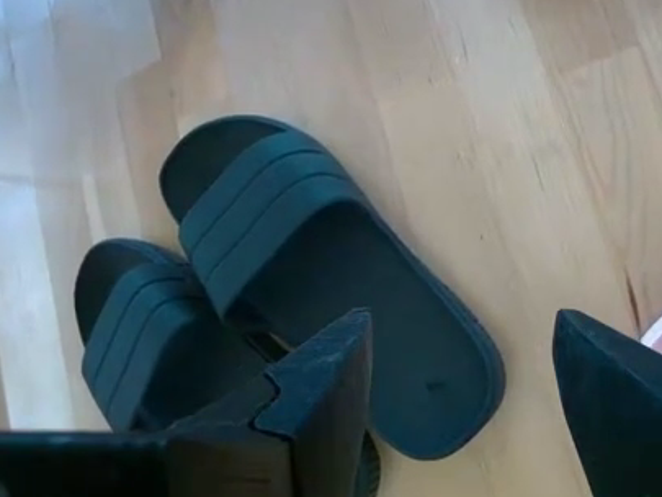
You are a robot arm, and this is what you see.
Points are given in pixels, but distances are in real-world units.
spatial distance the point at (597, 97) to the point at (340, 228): 0.15 m.
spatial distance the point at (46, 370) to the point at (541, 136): 0.38 m.
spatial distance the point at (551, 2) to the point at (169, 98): 0.26 m.
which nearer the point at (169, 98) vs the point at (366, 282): The point at (366, 282).
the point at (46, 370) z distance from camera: 0.42 m.
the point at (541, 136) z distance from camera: 0.26 m.
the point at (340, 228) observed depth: 0.27 m.
